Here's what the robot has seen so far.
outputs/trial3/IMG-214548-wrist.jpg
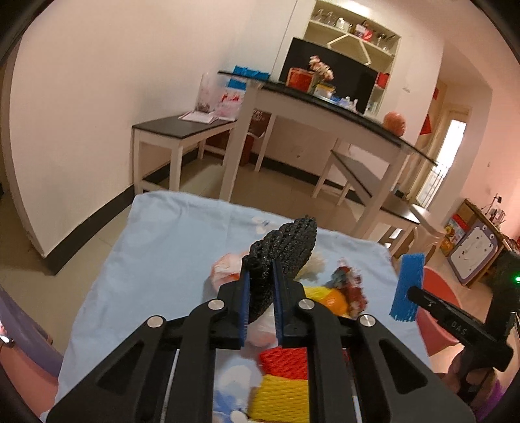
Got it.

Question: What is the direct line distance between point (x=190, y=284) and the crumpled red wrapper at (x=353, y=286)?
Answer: 0.221m

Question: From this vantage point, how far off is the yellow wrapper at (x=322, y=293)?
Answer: 0.254m

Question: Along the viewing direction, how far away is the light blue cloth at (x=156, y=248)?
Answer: 0.254m

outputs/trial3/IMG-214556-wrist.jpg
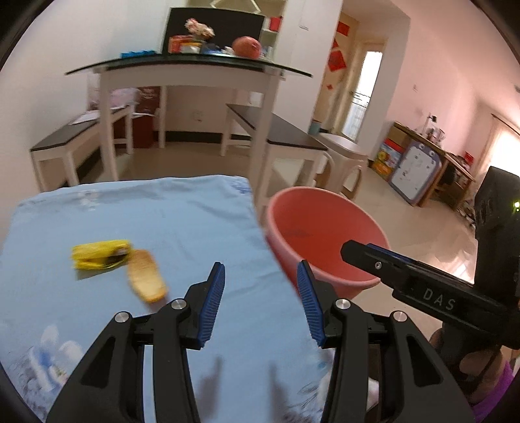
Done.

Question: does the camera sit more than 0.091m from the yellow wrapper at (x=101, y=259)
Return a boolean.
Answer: True

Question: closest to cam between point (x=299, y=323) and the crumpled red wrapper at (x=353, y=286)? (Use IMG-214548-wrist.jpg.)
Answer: Point (x=299, y=323)

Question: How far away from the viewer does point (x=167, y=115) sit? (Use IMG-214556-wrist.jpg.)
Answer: 1.536m

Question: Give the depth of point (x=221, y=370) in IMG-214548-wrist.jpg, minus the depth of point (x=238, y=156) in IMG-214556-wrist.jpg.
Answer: -1.520m

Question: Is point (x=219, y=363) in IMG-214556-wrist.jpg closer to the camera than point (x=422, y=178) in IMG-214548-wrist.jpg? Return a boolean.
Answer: True

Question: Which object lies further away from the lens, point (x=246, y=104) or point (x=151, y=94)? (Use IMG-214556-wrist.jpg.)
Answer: Point (x=246, y=104)

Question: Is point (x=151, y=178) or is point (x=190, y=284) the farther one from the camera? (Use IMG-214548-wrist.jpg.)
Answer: Point (x=151, y=178)

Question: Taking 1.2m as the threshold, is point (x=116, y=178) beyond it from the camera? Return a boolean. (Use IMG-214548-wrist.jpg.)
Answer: False

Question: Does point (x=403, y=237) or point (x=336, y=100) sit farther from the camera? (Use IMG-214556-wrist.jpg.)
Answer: Point (x=336, y=100)

